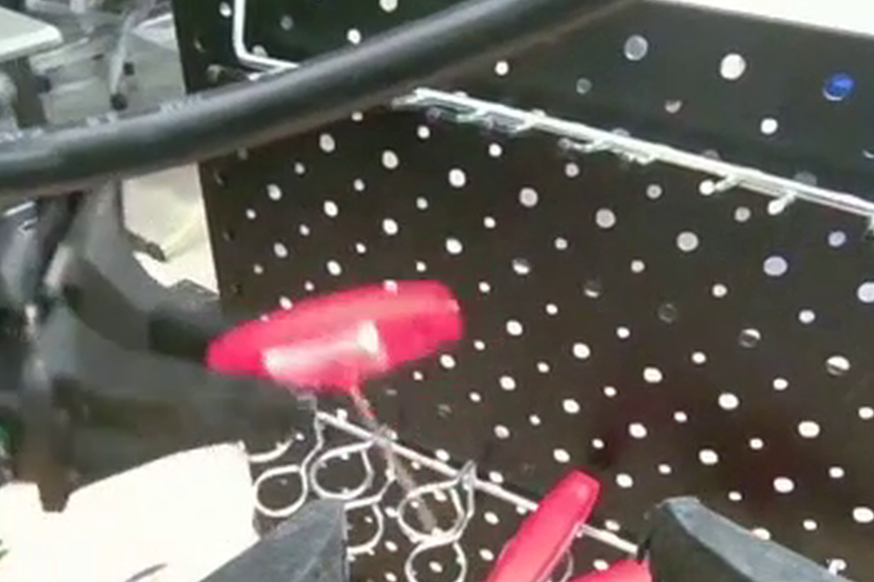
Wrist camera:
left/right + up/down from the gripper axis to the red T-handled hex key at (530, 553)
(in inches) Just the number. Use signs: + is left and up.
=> -0.9, -3.5
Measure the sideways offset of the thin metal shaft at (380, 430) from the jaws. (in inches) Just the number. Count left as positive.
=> 1.3
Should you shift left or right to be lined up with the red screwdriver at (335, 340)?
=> left
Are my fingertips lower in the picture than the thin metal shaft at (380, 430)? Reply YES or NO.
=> YES
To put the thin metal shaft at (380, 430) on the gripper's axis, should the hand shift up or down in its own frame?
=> down
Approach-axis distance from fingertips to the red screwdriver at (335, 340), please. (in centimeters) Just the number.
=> 12.1
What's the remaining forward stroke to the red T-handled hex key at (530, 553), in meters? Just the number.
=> 0.136
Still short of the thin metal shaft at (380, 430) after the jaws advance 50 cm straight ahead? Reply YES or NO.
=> NO
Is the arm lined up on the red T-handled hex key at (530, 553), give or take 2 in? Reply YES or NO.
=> NO
